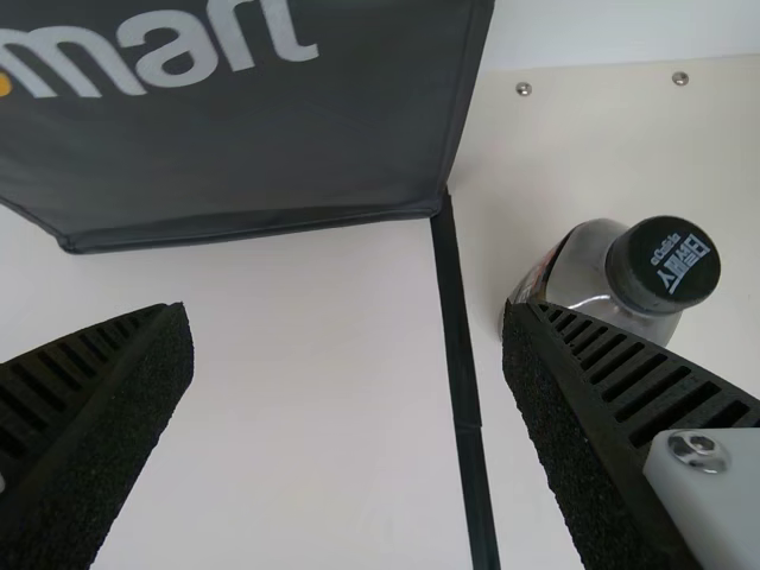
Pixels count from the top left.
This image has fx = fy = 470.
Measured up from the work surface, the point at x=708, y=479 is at 28 cm.
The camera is 34 cm above the work surface.
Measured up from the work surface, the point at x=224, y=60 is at 19 cm.
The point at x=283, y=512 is 0 cm above the work surface.
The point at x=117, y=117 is 17 cm above the work surface.
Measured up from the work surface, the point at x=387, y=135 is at 12 cm.
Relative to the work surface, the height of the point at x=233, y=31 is 21 cm.
